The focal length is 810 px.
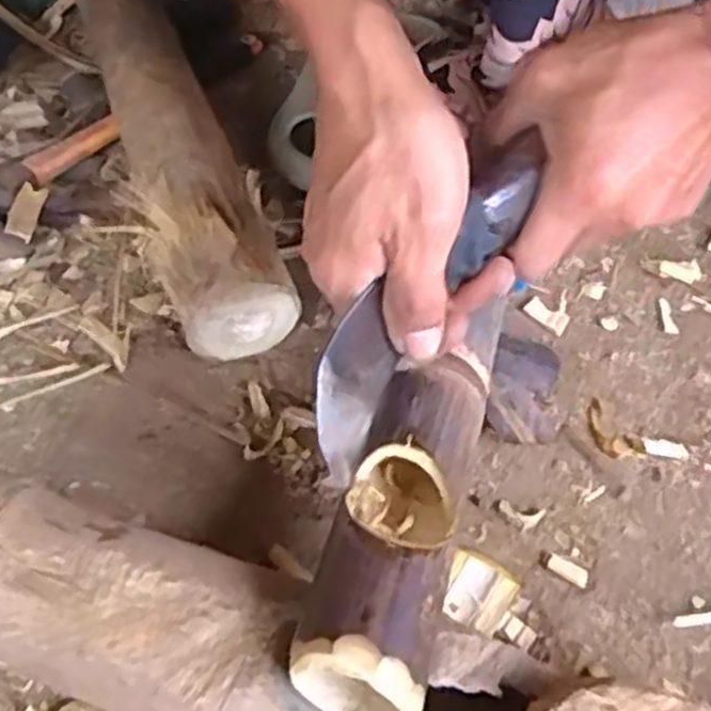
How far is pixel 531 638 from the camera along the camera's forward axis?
383 mm

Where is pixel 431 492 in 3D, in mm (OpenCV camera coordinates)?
(32, 58, 381)

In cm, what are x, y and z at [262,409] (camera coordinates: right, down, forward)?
(-5.1, 2.6, 43.9)

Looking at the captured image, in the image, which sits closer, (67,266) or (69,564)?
(69,564)

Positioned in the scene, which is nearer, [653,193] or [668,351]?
[653,193]

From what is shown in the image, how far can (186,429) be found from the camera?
1.425 feet

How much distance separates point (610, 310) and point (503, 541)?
0.170 m

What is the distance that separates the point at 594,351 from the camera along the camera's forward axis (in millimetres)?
484

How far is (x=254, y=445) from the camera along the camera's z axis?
1.413 ft

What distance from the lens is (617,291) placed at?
0.512m

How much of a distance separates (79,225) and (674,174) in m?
0.360

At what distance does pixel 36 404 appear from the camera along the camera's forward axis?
17.17 inches

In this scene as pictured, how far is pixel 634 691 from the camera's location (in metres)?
0.337

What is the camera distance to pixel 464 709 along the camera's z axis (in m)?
0.336

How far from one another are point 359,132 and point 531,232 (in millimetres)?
86

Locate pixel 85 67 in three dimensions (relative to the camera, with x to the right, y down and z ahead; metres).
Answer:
(-0.224, -0.239, 0.627)

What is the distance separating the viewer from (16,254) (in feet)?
1.594

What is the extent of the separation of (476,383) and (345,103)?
15.0 cm

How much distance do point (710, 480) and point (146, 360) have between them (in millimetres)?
300

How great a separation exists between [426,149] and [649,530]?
0.765 ft
